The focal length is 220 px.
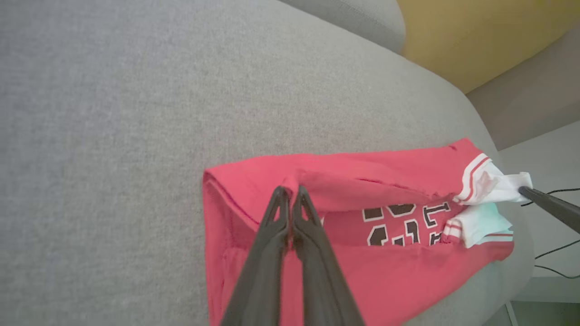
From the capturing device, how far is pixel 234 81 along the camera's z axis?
19.6cm

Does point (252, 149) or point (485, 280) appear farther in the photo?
point (485, 280)

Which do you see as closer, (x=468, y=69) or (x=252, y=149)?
(x=252, y=149)

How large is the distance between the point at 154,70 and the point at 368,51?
0.316 meters

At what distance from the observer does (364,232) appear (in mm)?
207

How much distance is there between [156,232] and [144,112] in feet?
0.274

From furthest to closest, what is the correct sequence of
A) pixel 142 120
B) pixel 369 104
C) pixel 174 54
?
pixel 369 104 > pixel 174 54 > pixel 142 120

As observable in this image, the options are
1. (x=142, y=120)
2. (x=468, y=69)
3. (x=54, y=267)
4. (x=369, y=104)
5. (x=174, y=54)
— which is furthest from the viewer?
(x=468, y=69)

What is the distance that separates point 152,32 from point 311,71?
15.8cm

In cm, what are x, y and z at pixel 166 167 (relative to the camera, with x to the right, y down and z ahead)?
(-8.2, -0.3, 14.6)

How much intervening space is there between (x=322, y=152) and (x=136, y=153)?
0.488 ft

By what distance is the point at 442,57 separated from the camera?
24.19 inches

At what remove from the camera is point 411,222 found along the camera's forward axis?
24.2cm

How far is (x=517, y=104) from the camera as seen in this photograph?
2.208ft

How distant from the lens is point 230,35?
217mm

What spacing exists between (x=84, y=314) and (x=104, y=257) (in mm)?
29

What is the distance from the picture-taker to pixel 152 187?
13.9 cm

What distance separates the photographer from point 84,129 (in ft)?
0.432

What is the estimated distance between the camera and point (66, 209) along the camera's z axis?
0.116 m

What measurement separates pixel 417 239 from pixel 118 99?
0.299m

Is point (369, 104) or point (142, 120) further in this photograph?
point (369, 104)

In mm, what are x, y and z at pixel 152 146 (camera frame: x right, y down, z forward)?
(-92, -17, 147)

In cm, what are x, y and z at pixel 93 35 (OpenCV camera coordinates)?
(-14.5, -10.1, 15.4)
